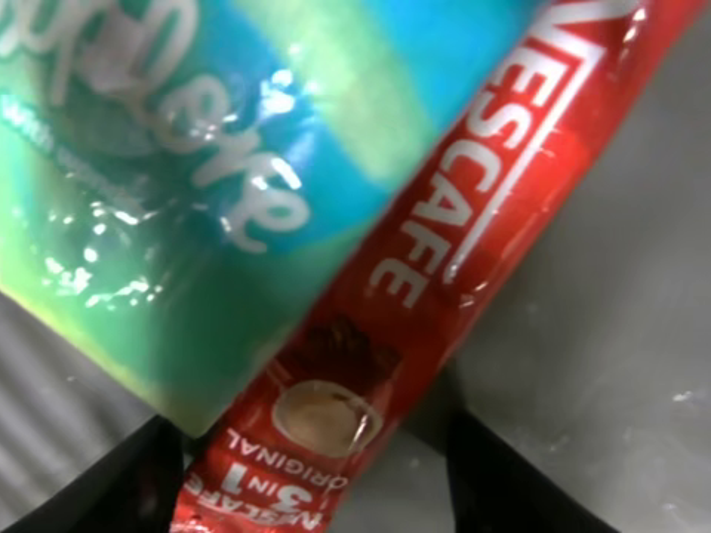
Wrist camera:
Next: the point at (590, 468) or the point at (397, 39), which is closer to the camera? Reply in plain English. Answer: Comparing the point at (590, 468) with the point at (397, 39), the nearer to the camera is the point at (397, 39).
Next: the point at (336, 21) or the point at (335, 339), which is closer to the camera? Reply in plain English. Answer: Comparing the point at (336, 21) with the point at (335, 339), the nearer to the camera is the point at (336, 21).
What's the camera depth reading for the point at (551, 344) (cm)? A rough figure will do. Reply in plain English. Answer: The point at (551, 344) sits 9 cm from the camera.
Can you measure the point at (276, 449) to the point at (397, 39) (cm)? A rough figure will do. Reply in plain English. Answer: The point at (276, 449) and the point at (397, 39) sit about 7 cm from each other.
How far away from the viewer does the point at (276, 449) sit (cm)? A rough figure will do. Reply in plain English. Answer: The distance from the camera to the point at (276, 449) is 9 cm.
depth of the point at (628, 242)
I need it in cm. A rough figure will do. Reply in plain English. Answer: Measured from the camera, the point at (628, 242) is 8 cm away.
how far is it the point at (336, 21) to the point at (628, 242)
I need it in cm. A rough figure will do. Reply in plain English. Answer: Measured point to point, the point at (336, 21) and the point at (628, 242) are 7 cm apart.
